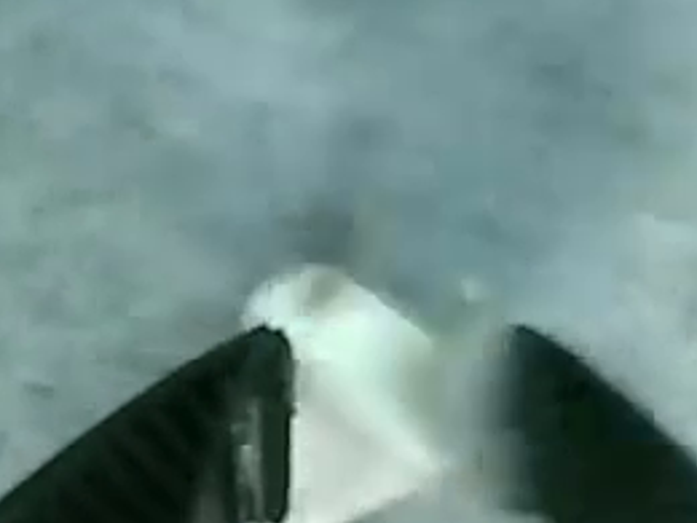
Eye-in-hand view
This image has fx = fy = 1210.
From where the picture was taken, pixel (457, 20) is about 0.110 m away.
The distance from the camera to pixel (229, 89) is 0.114 m.
The estimated depth of pixel (457, 79) from the camera is 0.113 m.
Looking through the camera, pixel (309, 186) is about 0.120 m away.
From the viewpoint of this photo, pixel (282, 44) is 0.112 m away.
Looking through the camera, pixel (478, 202) is about 0.120 m away.
